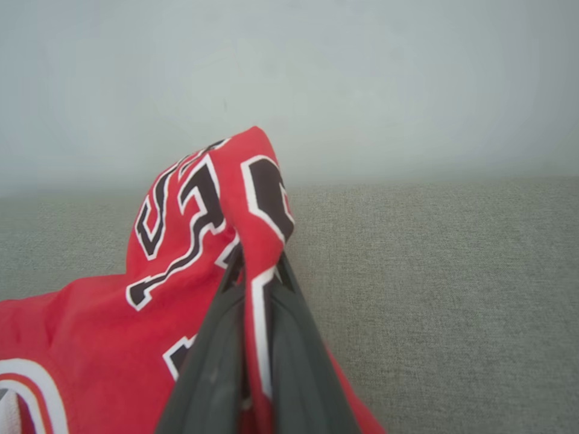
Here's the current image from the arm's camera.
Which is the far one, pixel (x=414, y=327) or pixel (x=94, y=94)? pixel (x=94, y=94)
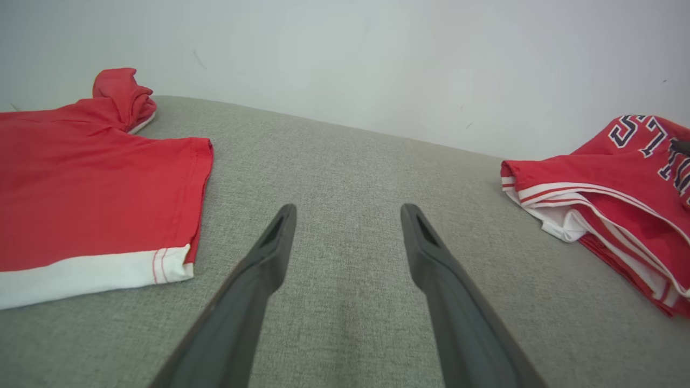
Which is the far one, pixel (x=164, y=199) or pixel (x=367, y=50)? pixel (x=367, y=50)
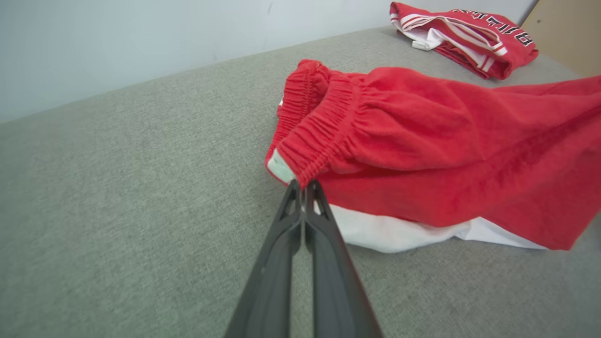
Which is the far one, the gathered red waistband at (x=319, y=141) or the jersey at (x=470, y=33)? the jersey
